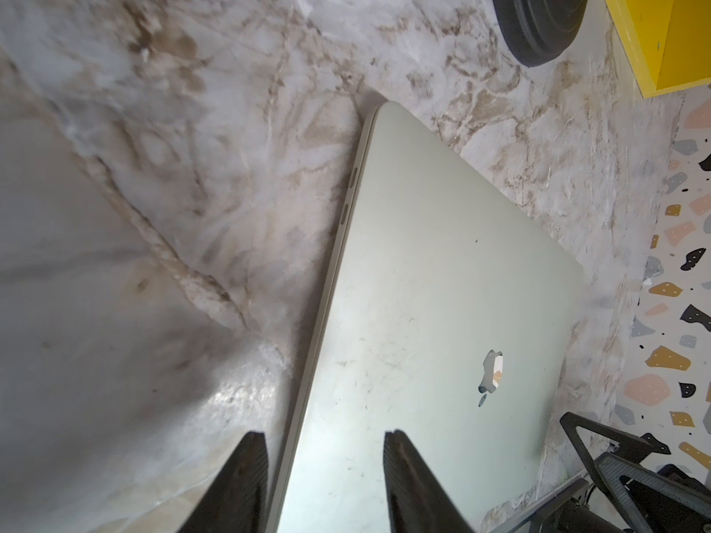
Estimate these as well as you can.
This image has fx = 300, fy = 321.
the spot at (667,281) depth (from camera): 0.616 m
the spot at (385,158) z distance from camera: 0.138 m
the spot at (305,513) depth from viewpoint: 0.131 m
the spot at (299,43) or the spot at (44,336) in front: the spot at (44,336)
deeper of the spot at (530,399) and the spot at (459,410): the spot at (530,399)
